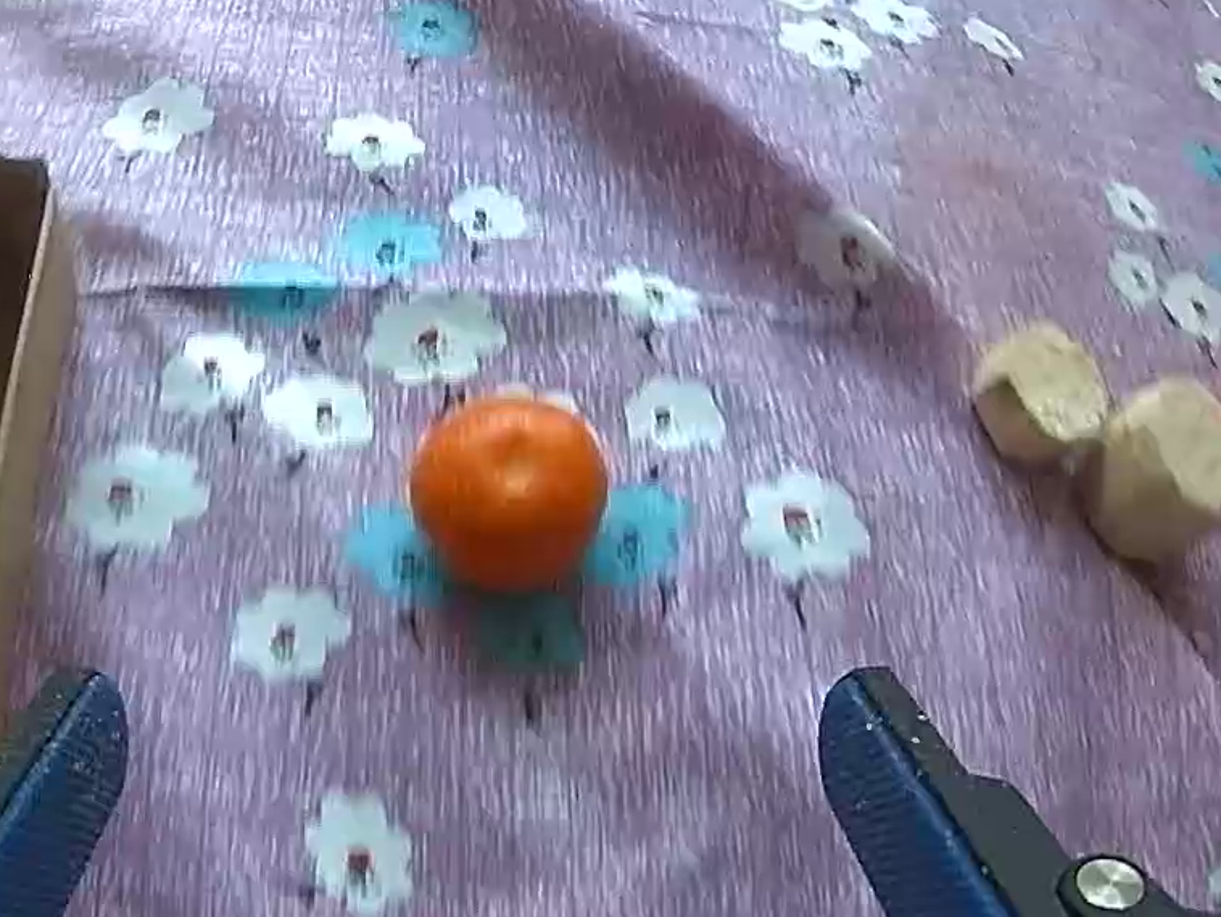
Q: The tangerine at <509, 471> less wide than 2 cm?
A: Nope.
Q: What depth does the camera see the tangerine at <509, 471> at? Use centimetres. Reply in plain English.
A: That's 16.4 cm.
